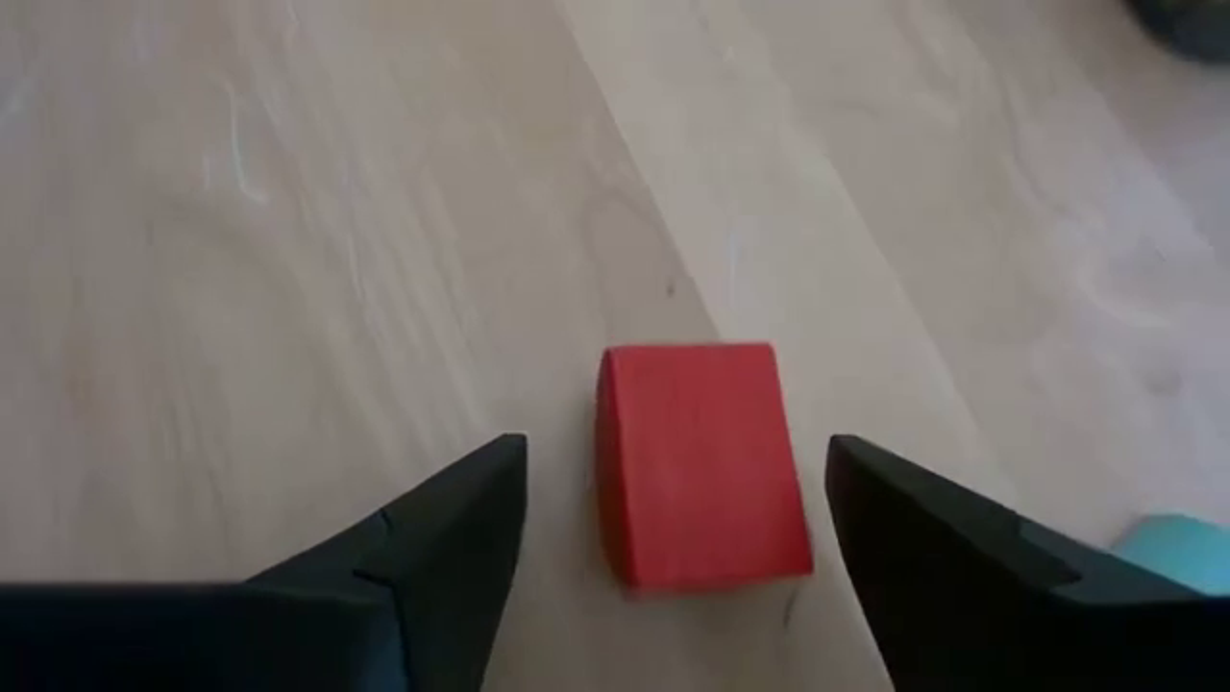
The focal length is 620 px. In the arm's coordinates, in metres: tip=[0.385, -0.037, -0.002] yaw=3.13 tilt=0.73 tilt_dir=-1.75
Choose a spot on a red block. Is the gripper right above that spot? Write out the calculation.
Red block: pixel (698, 481)
Spot straight below the gripper: (677, 456)
Error right in the picture ≈ 0.000 m
Error up in the picture ≈ -0.006 m
Picture right, in the arm's axes = (cos(yaw), sin(yaw)) = (cos(3.13), sin(3.13)) = (-1.000, 0.012)
Picture up, in the arm's axes = (-sin(yaw), cos(yaw)) = (-0.012, -1.000)
Move = error right * picture right + error up * picture up = 0.000 * (-1.000, 0.012) + (-0.006) * (-0.012, -1.000) = (0.000, 0.006) m
New position = tip + move = (0.385, -0.037) + (0.000, 0.006) = (0.385, -0.031) m
Length of the move = sqrt(0.000^2 + 0.006^2) = 0.006 m
Lined up (within 0.02 m)? 0.006 < 0.02, so yes
